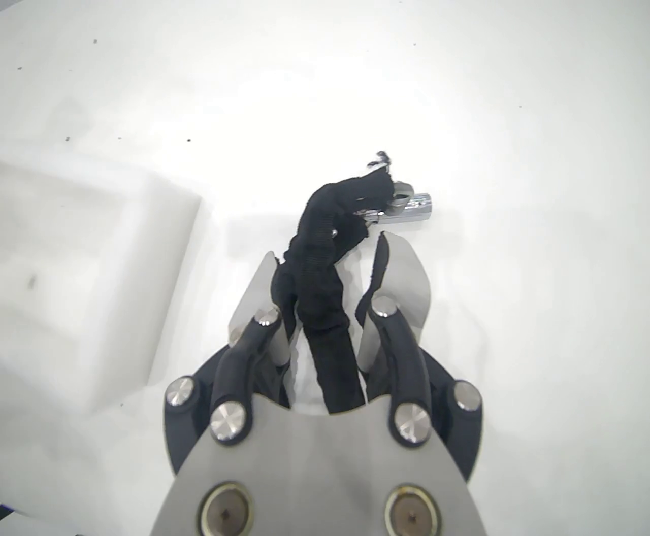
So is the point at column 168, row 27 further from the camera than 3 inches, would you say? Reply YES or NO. YES
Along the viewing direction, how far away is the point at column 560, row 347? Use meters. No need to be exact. The depth is 0.16 meters.
